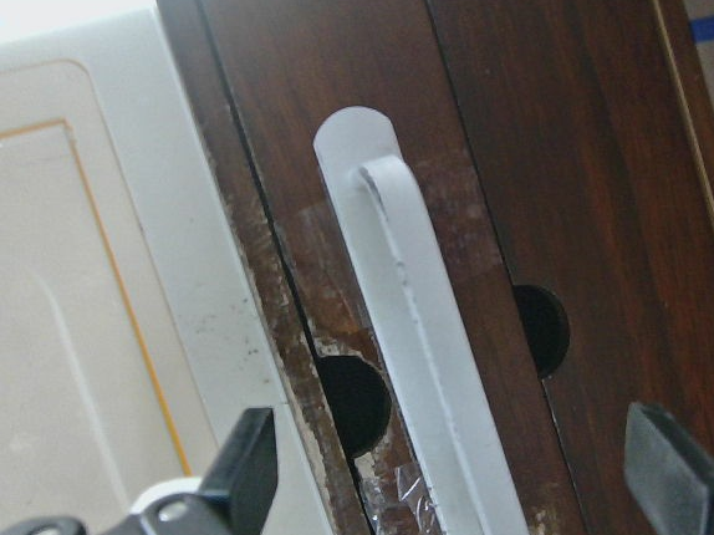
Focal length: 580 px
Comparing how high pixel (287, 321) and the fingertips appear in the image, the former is higher.
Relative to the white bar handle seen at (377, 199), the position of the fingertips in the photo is lower.
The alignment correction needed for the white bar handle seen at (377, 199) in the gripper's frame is 0.021 meters left and 0.053 meters up.
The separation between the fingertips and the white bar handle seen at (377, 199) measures 0.064 meters.
